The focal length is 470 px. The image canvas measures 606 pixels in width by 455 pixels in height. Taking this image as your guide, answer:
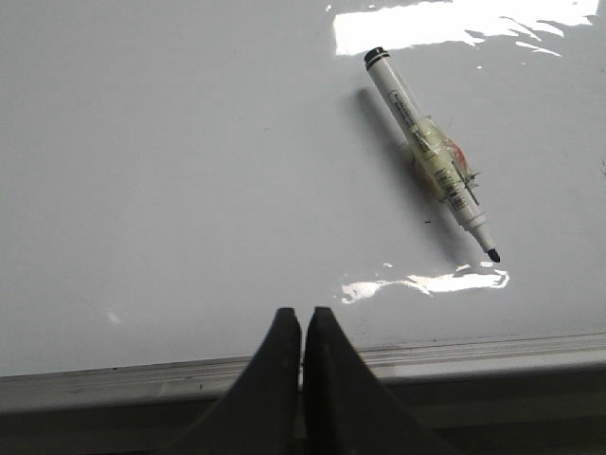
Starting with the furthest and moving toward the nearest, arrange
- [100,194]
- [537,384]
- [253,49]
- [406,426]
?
1. [253,49]
2. [100,194]
3. [537,384]
4. [406,426]

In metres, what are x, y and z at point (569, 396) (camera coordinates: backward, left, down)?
(-0.262, -0.148, 0.104)

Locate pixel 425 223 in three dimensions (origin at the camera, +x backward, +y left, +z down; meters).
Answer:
(-0.272, -0.071, 0.009)

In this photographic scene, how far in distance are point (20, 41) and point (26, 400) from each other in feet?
0.718

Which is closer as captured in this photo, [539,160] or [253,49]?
[539,160]

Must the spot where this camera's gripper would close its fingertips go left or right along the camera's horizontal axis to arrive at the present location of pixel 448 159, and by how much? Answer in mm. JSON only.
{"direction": "right", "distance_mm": 80}

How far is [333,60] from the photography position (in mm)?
298

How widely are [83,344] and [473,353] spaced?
213 mm

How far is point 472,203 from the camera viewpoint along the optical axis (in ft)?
0.822

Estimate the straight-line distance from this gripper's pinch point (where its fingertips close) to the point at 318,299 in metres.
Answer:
0.148

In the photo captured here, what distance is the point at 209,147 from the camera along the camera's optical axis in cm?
28.5

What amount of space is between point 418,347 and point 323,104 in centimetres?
15.3

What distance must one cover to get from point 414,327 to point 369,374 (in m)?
0.187

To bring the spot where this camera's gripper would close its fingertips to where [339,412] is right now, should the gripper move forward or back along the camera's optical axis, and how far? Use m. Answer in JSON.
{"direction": "back", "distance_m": 0.046}

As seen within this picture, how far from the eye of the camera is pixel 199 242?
0.271 m

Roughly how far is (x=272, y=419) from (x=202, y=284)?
8.04 inches

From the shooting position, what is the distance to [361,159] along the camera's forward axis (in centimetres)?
28.1

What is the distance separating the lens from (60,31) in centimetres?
30.5

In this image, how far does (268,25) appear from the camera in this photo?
30.5 centimetres

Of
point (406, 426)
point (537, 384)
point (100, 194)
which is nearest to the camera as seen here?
point (406, 426)

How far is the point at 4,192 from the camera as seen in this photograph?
0.279 metres

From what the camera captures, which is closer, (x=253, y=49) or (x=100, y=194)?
(x=100, y=194)

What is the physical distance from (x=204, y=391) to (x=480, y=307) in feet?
0.517

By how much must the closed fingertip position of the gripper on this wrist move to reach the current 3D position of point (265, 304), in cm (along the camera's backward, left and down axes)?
(-14.6, 2.1, 2.1)

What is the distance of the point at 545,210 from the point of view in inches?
10.76

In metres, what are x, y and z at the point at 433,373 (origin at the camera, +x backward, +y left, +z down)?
(-0.251, -0.069, 0.088)

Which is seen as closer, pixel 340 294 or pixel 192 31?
pixel 340 294
